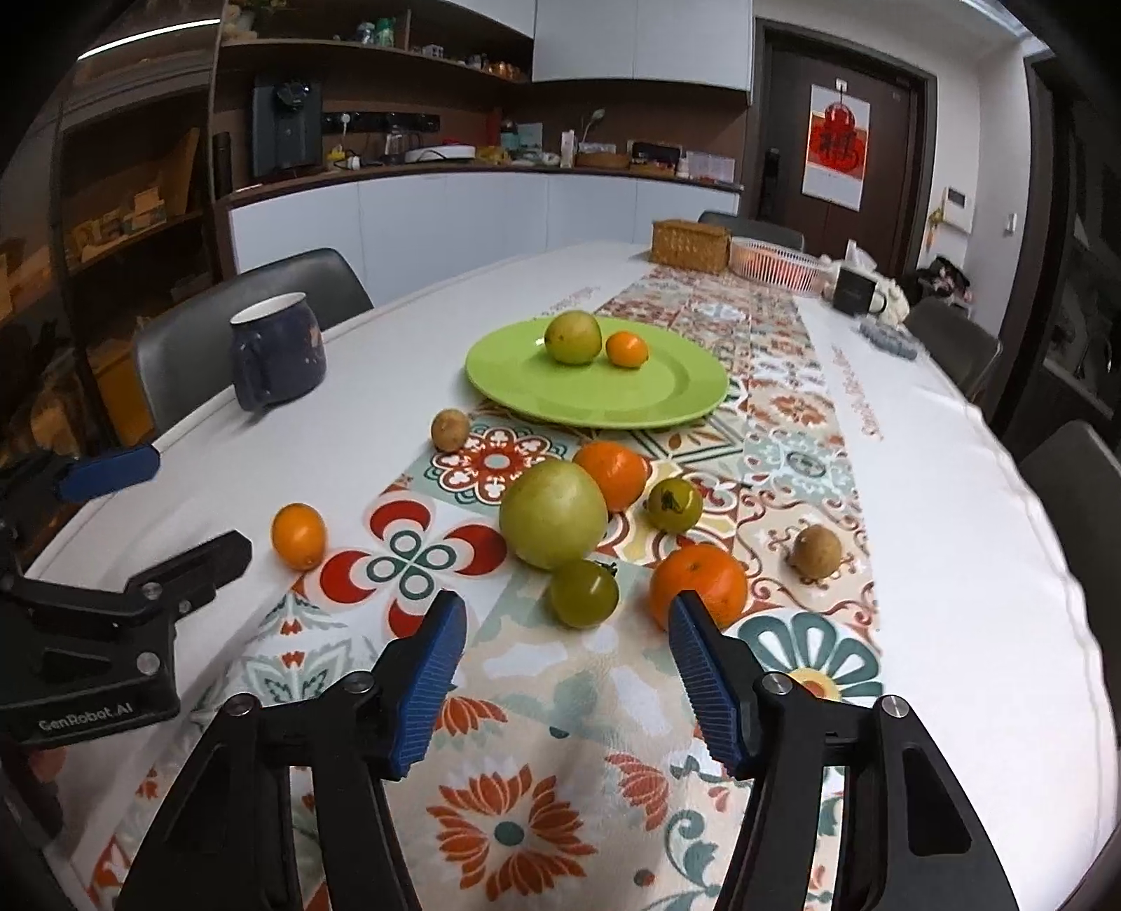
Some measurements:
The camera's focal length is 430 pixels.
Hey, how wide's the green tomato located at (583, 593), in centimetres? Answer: roughly 3.2 centimetres
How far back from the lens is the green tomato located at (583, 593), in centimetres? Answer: roughly 17.1 centimetres
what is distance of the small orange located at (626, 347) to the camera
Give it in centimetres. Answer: roughly 35.8 centimetres
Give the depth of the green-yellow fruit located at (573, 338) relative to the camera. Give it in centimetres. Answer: roughly 34.5 centimetres
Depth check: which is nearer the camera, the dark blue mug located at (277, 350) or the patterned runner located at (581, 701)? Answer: the patterned runner
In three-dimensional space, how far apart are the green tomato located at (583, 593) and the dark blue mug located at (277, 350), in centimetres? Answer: roughly 32.3 centimetres
